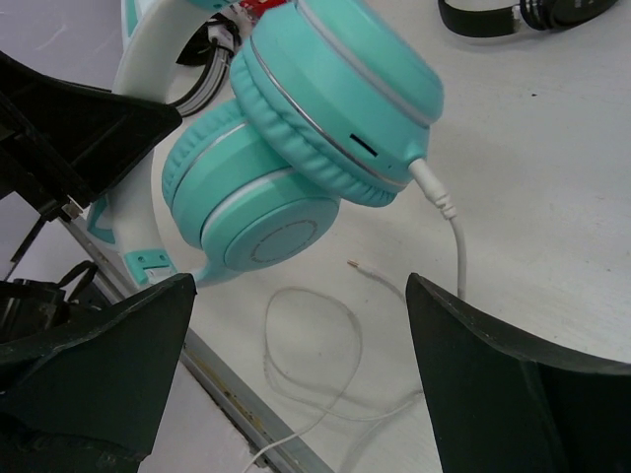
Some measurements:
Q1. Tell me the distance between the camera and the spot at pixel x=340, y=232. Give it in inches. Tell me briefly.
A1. It's 15.5 inches away.

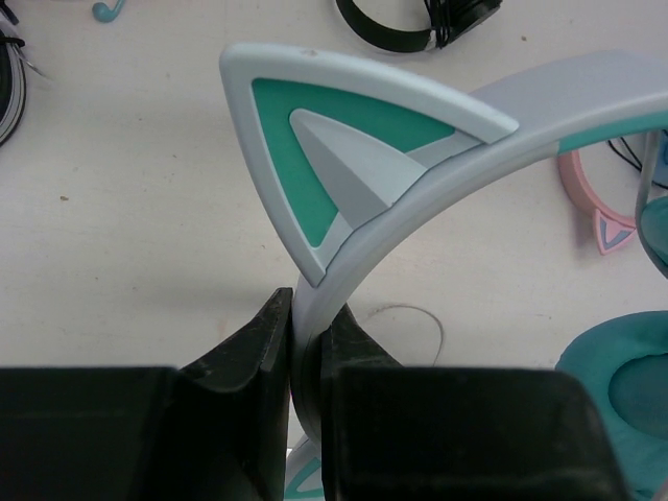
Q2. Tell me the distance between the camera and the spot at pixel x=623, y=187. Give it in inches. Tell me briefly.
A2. It's 19.3 inches away.

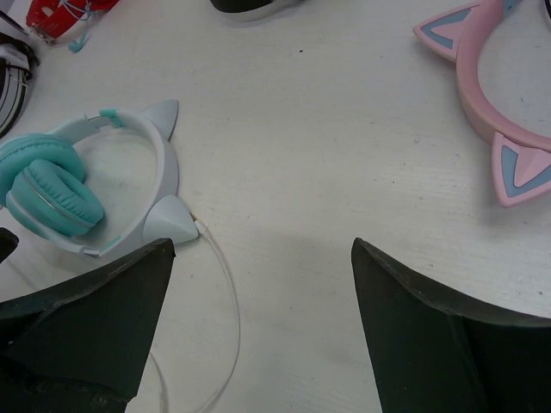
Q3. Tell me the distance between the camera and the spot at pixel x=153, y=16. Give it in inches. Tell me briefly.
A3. It's 17.6 inches away.

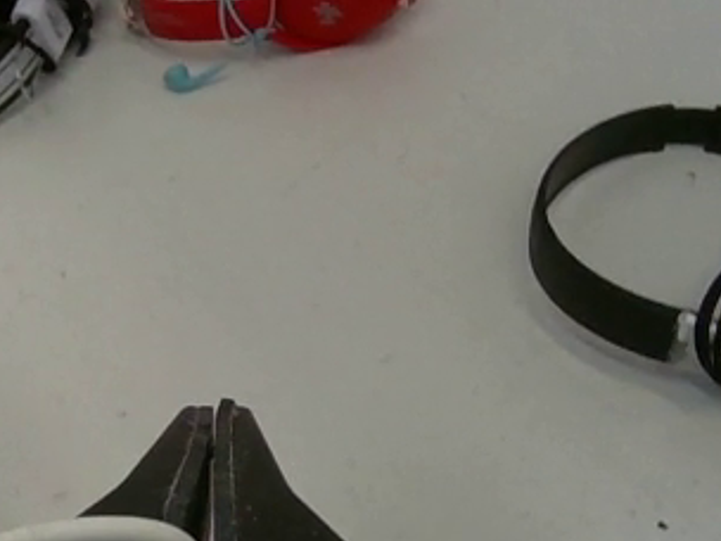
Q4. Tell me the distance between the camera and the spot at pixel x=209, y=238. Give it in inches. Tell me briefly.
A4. It's 18.3 inches away.

